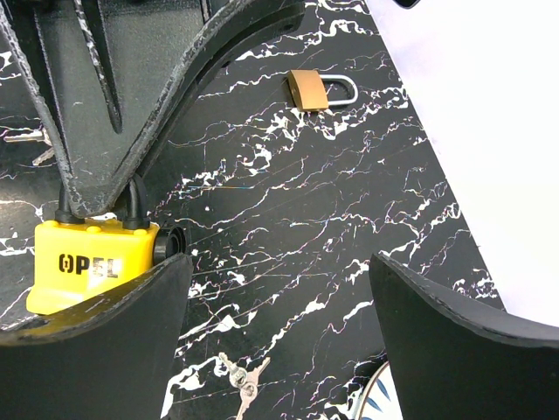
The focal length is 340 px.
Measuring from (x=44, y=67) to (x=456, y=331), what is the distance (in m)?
0.147

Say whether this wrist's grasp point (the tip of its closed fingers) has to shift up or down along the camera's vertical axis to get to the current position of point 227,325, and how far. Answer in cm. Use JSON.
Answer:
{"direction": "down", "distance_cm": 9.5}

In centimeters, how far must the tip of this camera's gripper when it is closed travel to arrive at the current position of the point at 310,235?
27.9

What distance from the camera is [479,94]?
49.7 centimetres

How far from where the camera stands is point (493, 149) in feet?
1.673

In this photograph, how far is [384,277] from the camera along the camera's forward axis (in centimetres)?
12.8

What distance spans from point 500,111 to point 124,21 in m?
0.526

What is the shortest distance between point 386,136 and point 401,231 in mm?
149

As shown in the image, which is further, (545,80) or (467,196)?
(467,196)

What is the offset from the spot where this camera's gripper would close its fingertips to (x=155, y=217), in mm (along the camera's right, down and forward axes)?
(-125, -16, 192)

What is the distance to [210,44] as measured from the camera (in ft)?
0.382

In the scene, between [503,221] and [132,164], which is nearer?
[132,164]

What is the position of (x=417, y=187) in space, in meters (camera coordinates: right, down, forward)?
(0.213, -0.041, 0.543)

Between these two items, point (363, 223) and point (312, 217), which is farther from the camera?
point (363, 223)

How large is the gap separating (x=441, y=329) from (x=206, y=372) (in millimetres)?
303

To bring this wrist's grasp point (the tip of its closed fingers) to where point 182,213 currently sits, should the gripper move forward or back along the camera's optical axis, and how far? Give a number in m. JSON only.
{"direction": "forward", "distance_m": 0.206}

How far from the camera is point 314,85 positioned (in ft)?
1.509

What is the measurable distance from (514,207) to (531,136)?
111 millimetres

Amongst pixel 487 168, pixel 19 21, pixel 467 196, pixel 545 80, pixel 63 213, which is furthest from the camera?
pixel 467 196

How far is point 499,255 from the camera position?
56.6cm

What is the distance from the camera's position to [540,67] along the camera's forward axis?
430mm

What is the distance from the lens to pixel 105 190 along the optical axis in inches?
4.94

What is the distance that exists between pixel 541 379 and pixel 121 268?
12.4cm

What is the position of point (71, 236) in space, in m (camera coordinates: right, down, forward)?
(-0.078, 0.008, 0.125)

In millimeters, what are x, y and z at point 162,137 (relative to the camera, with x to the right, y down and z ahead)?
(-50, -31, 142)

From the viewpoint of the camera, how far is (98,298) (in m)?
0.095

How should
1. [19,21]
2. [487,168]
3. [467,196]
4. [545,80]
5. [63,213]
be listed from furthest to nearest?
[467,196] → [487,168] → [545,80] → [63,213] → [19,21]
